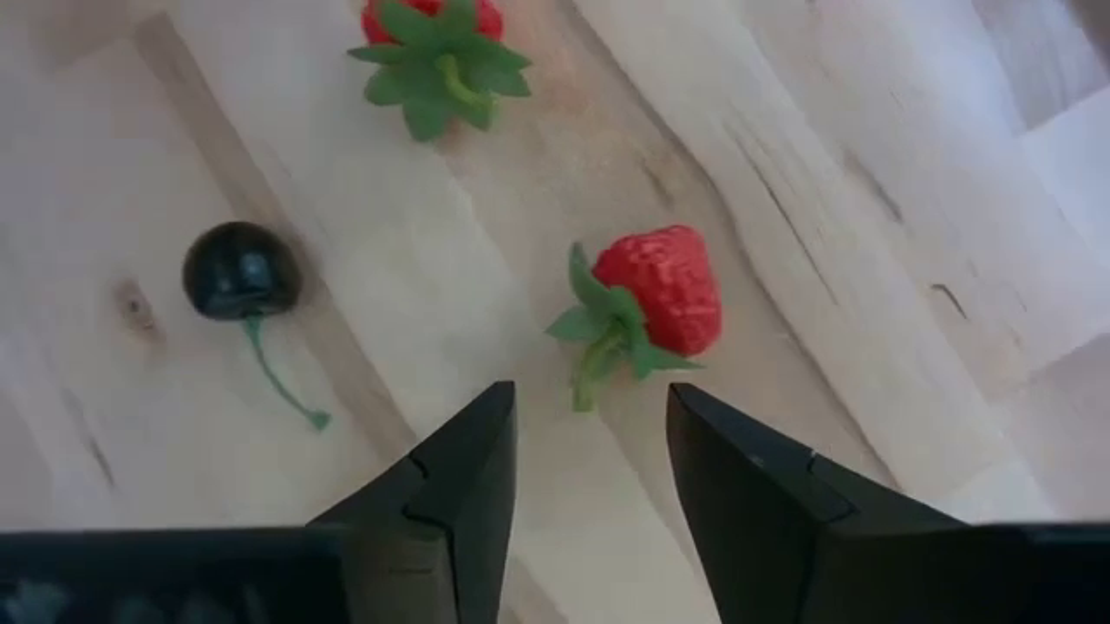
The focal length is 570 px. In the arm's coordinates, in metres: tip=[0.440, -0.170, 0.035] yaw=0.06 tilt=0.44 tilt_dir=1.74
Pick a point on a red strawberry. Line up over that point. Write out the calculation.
Red strawberry: pixel (654, 290)
Going straight down, the gripper lands at: (600, 392)
Gap right in the image: about 0.010 m
Gap up in the image: about 0.023 m
Image right, in the arm's axes = (cos(yaw), sin(yaw)) = (cos(0.06), sin(0.06)) = (0.998, 0.060)
Image up, in the arm's axes = (-sin(yaw), cos(yaw)) = (-0.060, 0.998)
Move = gap right * image right + gap up * image up = 0.010 * (0.998, 0.060) + 0.023 * (-0.060, 0.998) = (0.009, 0.024) m
Target = tip + move = (0.440, -0.170) + (0.009, 0.024) = (0.449, -0.146) m
Distance to move = sqrt(0.009^2 + 0.024^2) = 0.026 m
Lined up to begin with (within 0.02 m)? 0.026 >= 0.02, so no
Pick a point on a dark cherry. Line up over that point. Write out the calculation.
Dark cherry: pixel (241, 274)
Going straight down, the gripper lands at: (600, 392)
Gap right in the image: about -0.085 m
Gap up in the image: about 0.028 m
Image right, in the arm's axes = (cos(yaw), sin(yaw)) = (cos(0.06), sin(0.06)) = (0.998, 0.060)
Image up, in the arm's axes = (-sin(yaw), cos(yaw)) = (-0.060, 0.998)
Move = gap right * image right + gap up * image up = -0.085 * (0.998, 0.060) + 0.028 * (-0.060, 0.998) = (-0.087, 0.023) m
Target = tip + move = (0.440, -0.170) + (-0.087, 0.023) = (0.353, -0.147) m
Distance to move = sqrt((-0.087)^2 + 0.023^2) = 0.090 m
Lined up to begin with (within 0.02 m)? 0.090 >= 0.02, so no
